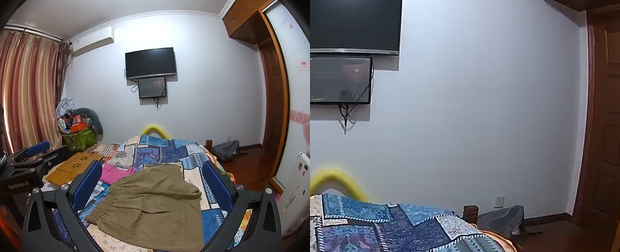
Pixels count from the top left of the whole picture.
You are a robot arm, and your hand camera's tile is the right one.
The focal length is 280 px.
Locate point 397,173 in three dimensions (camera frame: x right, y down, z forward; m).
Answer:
(-0.431, 0.304, 1.734)

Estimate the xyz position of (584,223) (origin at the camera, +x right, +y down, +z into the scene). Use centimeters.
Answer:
(111.9, 82.2, 225.1)

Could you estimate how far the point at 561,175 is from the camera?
2.43 meters

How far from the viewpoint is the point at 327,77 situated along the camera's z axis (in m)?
1.44

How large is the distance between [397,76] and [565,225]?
194.5 cm

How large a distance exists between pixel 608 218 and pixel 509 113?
47.33 inches

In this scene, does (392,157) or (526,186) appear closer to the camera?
(392,157)

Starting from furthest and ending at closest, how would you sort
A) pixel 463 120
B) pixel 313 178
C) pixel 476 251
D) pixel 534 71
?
pixel 534 71, pixel 463 120, pixel 313 178, pixel 476 251

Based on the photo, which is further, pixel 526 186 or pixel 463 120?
pixel 526 186

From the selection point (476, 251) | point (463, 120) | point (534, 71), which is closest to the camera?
point (476, 251)

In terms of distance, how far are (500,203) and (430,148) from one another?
0.76m

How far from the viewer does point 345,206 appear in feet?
2.92

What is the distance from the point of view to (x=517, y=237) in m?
1.88

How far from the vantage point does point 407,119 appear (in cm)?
174.2

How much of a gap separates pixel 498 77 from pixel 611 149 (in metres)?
1.10

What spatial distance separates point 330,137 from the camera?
152.3cm

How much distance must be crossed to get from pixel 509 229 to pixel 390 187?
0.85 meters

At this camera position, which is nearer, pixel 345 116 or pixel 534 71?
pixel 345 116

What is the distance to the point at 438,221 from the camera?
34.79 inches

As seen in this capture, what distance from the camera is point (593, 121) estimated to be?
7.565ft

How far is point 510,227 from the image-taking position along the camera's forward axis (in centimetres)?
176.4

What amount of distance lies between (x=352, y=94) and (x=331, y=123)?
0.726 feet

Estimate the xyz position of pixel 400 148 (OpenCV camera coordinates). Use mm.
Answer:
(-409, 139, 1732)
